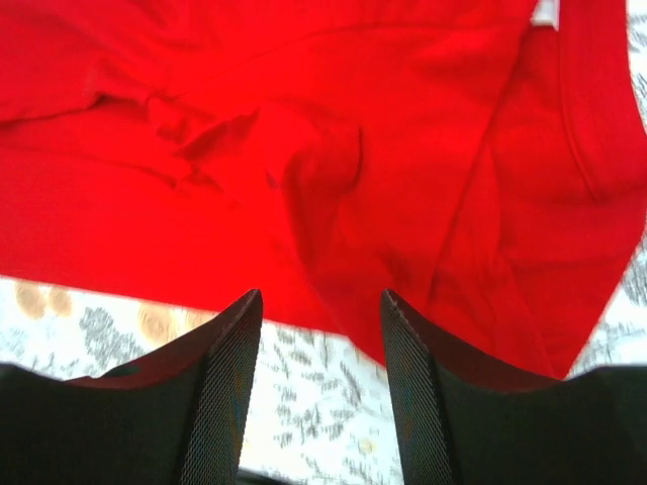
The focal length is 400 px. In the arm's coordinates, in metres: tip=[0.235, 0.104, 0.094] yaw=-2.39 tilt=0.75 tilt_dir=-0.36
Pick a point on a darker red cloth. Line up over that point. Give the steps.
Darker red cloth: pixel (317, 154)
Where the gripper would land: (372, 256)
Offset right in the image ≈ -0.032 m
Offset up in the image ≈ 0.053 m
Image right, in the arm's axes = (cos(yaw), sin(yaw)) = (cos(-2.39), sin(-2.39)) = (-0.731, -0.683)
Image up, in the arm's axes = (-sin(yaw), cos(yaw)) = (0.683, -0.731)
Move = offset right * image right + offset up * image up = -0.032 * (-0.731, -0.683) + 0.053 * (0.683, -0.731) = (0.060, -0.017) m
New position = tip + move = (0.235, 0.104) + (0.060, -0.017) = (0.295, 0.087) m
Distance to move = sqrt(0.060^2 + (-0.017)^2) = 0.062 m
Already lined up (within 0.02 m)? 0.062 >= 0.02, so no
